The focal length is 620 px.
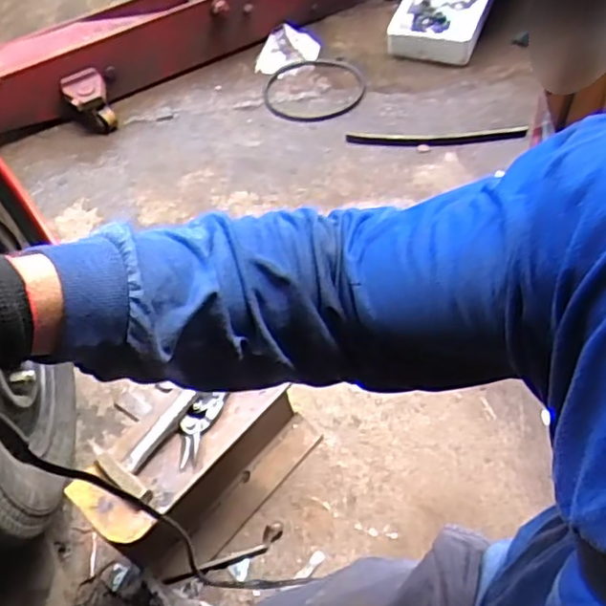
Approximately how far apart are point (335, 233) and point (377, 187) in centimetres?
115.7

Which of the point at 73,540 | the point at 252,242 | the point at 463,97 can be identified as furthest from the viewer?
the point at 463,97

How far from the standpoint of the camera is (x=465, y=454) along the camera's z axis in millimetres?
1069

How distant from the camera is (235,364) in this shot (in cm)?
38.3

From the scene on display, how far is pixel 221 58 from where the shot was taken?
199.9 cm

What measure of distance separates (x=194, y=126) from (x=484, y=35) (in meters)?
0.951

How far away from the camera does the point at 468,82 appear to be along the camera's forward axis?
1.797 meters

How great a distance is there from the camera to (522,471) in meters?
1.038

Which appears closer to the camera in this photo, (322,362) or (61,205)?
(322,362)

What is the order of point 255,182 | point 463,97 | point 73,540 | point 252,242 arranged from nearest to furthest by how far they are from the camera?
point 252,242 → point 73,540 → point 255,182 → point 463,97

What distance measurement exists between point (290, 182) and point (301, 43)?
0.707 metres

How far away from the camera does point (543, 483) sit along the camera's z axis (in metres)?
1.022

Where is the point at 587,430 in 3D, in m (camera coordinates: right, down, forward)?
(0.135, 0.060, 0.295)

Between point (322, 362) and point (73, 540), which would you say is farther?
point (73, 540)

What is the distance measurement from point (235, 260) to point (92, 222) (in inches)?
50.75

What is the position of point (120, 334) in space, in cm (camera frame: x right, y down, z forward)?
(-9.7, 1.6, 33.1)

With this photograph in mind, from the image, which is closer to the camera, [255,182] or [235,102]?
[255,182]

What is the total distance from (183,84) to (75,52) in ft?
1.045

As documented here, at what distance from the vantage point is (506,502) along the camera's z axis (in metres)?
1.006

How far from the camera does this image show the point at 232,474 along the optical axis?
41.72 inches

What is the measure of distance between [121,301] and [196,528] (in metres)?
0.783

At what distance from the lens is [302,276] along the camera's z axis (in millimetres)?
386

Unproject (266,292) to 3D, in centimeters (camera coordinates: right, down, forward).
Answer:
(-2.2, -0.6, 37.6)
